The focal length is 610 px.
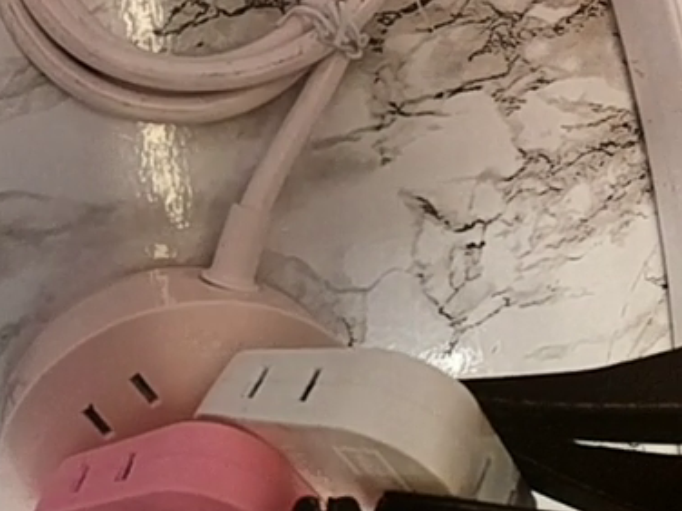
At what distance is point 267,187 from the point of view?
144 mm

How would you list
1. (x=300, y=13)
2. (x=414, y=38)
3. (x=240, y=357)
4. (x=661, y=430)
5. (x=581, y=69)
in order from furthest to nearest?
1. (x=581, y=69)
2. (x=414, y=38)
3. (x=300, y=13)
4. (x=240, y=357)
5. (x=661, y=430)

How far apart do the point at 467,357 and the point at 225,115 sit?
0.353 ft

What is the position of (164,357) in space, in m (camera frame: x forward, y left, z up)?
(0.124, 0.037, -0.022)

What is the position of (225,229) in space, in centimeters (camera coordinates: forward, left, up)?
(14.2, 2.7, 0.6)

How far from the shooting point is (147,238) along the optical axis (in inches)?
5.87

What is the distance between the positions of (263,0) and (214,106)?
31 millimetres

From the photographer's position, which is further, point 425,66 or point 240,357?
point 425,66

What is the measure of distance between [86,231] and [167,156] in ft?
0.091

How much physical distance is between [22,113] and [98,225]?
3.4cm

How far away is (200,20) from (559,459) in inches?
5.11

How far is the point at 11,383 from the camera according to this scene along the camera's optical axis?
0.138m

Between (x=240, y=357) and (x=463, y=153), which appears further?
(x=463, y=153)

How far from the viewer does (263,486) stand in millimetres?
98

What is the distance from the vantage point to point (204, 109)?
14.4 cm

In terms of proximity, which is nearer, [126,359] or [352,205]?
[126,359]

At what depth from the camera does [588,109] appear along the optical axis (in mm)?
195

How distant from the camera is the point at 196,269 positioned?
5.81 inches

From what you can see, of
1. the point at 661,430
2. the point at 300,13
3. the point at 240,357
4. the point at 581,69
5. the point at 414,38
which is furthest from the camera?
the point at 581,69

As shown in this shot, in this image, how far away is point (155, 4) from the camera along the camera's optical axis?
138 millimetres

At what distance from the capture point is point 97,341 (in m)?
0.119

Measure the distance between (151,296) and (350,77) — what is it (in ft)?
0.260

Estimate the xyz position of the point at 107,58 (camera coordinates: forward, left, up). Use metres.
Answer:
(0.131, 0.055, 0.046)
